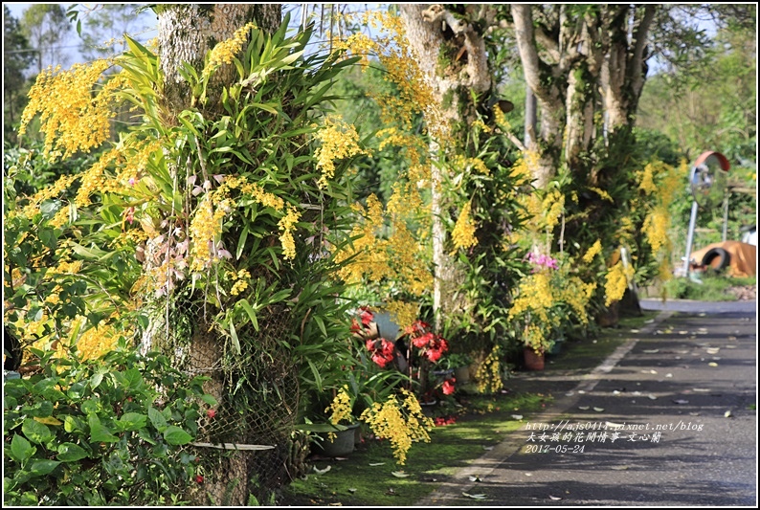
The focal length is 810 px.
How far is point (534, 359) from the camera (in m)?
8.89
